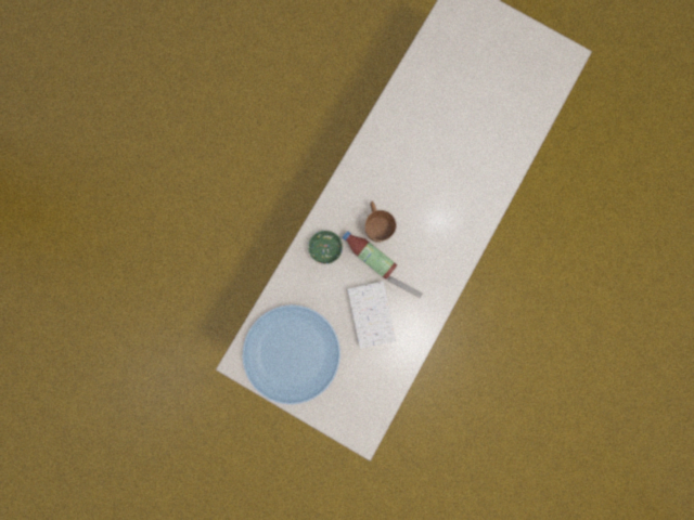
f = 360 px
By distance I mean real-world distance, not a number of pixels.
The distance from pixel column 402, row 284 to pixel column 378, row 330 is 0.154 meters.
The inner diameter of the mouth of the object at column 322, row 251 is 0.097 meters.
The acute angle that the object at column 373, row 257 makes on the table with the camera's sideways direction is 39°.
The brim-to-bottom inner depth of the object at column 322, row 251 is 0.040 meters.
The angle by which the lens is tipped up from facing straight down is 5°.
